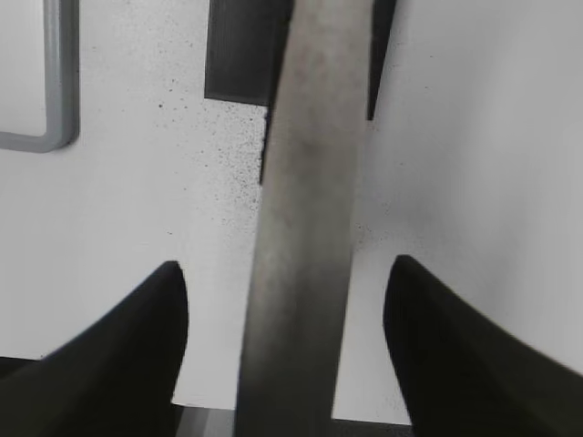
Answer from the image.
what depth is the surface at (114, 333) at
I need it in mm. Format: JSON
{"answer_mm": 83}
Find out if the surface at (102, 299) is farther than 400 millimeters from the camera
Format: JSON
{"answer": false}
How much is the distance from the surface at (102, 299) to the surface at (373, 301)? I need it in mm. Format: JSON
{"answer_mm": 146}
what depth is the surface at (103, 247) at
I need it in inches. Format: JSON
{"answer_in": 9.0}
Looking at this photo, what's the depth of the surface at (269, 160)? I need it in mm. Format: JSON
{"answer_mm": 77}
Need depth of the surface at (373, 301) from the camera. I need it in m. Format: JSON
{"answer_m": 0.247}
